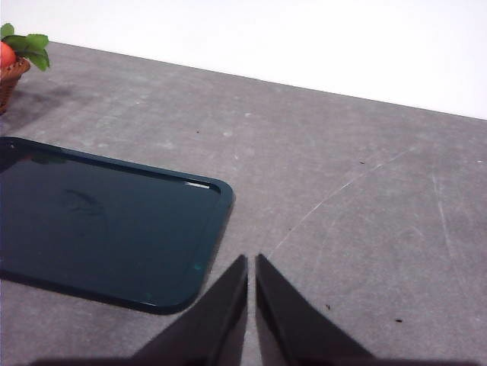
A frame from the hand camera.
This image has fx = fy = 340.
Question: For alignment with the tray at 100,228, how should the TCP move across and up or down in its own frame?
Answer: Shift 12.5 centimeters left and 6.8 centimeters down.

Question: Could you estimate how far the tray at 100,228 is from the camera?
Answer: Approximately 28.7 centimeters.

